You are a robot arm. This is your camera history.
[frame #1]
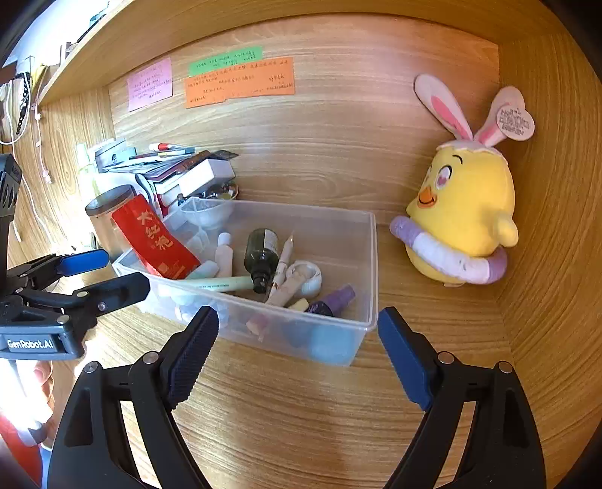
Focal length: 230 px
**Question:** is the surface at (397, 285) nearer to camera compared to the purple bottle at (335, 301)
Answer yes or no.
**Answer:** No

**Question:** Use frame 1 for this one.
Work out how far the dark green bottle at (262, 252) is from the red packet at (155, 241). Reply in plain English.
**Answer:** The Euclidean distance from the dark green bottle at (262, 252) to the red packet at (155, 241) measures 13.1 centimeters.

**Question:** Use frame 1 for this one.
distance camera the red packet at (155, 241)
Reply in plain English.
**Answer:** The distance between the lens and the red packet at (155, 241) is 23.8 centimeters.

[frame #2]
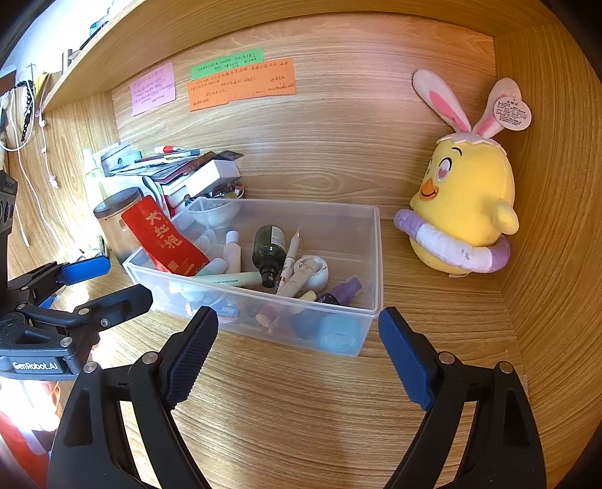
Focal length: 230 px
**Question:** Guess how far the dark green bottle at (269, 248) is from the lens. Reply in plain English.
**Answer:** In camera coordinates, the dark green bottle at (269, 248) has a depth of 26.2 centimeters.

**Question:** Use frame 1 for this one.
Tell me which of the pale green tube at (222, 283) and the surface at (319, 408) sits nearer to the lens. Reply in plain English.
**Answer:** Weighing the pale green tube at (222, 283) against the surface at (319, 408) for camera distance, the nearer is the surface at (319, 408).

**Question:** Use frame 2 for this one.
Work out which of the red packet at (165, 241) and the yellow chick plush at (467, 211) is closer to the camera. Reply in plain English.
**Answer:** In the depth comparison of the red packet at (165, 241) and the yellow chick plush at (467, 211), the closer one is the yellow chick plush.

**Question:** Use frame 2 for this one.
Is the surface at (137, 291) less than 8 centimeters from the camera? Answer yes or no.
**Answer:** No

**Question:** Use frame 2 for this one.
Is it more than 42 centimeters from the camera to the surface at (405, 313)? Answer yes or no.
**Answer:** No

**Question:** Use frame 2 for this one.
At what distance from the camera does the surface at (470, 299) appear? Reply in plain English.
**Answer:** Seen from the camera, the surface at (470, 299) lies at a depth of 21.9 centimeters.

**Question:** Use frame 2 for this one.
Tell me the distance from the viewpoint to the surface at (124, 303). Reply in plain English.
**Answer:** The scene depth at the surface at (124, 303) is 10.2 centimeters.

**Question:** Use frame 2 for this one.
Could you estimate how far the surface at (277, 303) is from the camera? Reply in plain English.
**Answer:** The range from the camera to the surface at (277, 303) is 16.2 centimeters.

